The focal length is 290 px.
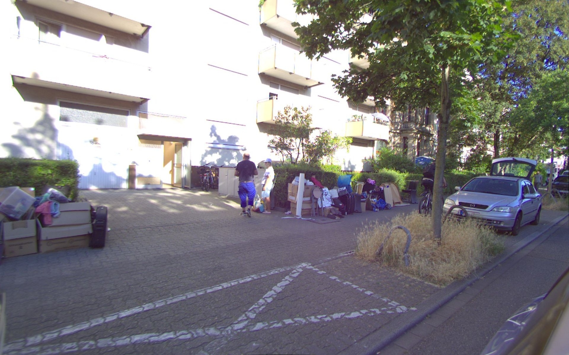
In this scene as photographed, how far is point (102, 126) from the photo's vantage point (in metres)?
11.9

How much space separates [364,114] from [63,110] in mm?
19831

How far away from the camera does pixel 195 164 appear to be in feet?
47.7

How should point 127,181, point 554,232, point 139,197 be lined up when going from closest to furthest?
point 554,232 < point 139,197 < point 127,181

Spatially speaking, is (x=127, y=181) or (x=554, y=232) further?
(x=127, y=181)

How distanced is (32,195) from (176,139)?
30.6 ft

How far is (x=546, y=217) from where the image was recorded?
33.3 feet

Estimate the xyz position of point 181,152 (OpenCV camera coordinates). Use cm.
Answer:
(-480, -103, 1426)

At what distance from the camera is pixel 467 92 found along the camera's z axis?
20.4 feet

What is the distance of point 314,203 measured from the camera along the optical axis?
8452 millimetres

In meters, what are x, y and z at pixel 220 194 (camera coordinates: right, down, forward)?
(-2.41, 0.80, 11.80)

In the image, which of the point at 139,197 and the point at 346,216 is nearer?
the point at 346,216

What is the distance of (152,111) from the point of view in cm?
1313

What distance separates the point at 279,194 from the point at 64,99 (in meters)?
8.90

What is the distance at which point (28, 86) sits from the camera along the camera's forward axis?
34.1ft

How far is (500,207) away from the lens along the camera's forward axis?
724 cm

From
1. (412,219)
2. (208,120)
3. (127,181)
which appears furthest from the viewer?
(208,120)

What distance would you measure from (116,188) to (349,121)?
1605 centimetres

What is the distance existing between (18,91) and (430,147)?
109 ft

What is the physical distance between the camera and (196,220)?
6.89 metres

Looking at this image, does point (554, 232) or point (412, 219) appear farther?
point (554, 232)

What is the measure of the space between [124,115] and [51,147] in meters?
2.82

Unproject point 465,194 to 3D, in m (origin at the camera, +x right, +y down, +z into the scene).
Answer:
(5.03, 0.53, 7.99)
